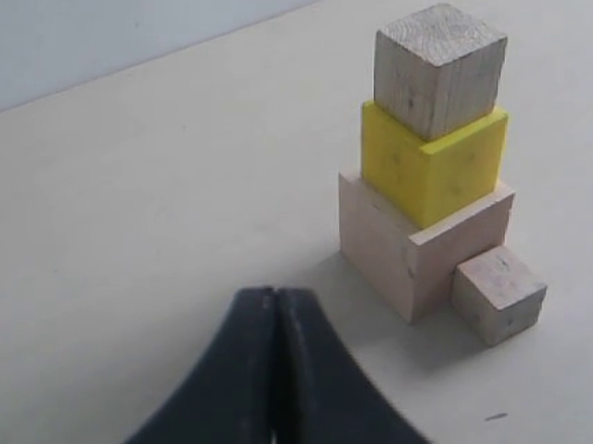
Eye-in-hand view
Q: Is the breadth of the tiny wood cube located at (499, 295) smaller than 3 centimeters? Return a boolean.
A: false
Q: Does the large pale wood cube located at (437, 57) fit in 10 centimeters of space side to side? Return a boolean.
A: true
